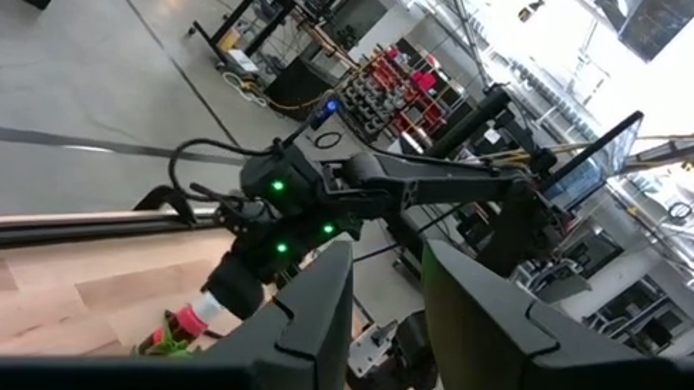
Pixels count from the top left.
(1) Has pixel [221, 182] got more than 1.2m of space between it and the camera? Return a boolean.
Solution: True
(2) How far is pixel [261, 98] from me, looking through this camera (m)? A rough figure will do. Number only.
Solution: 4.7
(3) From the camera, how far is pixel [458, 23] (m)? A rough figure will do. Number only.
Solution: 4.8
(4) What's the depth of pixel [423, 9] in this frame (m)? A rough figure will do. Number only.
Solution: 4.9
